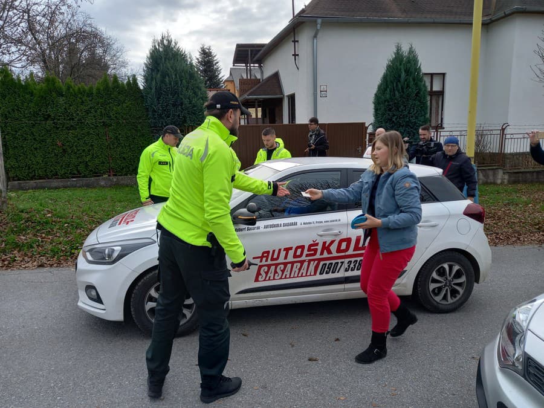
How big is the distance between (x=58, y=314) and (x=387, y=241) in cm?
342

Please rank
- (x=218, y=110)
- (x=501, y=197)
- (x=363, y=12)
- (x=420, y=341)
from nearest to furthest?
(x=218, y=110) → (x=420, y=341) → (x=501, y=197) → (x=363, y=12)

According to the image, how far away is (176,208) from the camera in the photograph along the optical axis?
2709 mm

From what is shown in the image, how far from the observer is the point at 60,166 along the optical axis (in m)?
12.1

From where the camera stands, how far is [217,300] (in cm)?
269

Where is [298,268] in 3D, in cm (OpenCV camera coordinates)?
(25, 60, 387)

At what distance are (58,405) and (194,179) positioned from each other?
5.96ft

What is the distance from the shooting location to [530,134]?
190 inches

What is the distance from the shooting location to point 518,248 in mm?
6805

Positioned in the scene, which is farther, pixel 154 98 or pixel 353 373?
pixel 154 98

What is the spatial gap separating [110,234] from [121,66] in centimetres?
3406

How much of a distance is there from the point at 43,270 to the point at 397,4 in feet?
48.5

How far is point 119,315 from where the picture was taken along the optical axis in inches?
143

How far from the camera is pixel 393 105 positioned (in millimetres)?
12547

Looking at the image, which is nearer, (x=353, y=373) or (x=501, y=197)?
(x=353, y=373)

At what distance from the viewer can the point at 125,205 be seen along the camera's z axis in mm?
9180

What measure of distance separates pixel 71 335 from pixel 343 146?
1041 cm

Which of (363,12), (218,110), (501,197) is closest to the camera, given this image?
(218,110)

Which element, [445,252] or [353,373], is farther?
[445,252]

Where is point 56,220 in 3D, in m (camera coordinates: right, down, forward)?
(-3.85, 0.29, 7.42)

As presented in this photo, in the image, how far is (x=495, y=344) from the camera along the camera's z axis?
7.91 ft

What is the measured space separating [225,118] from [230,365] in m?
1.95

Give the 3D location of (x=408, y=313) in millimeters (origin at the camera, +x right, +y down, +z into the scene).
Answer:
(1193, 954, 3623)
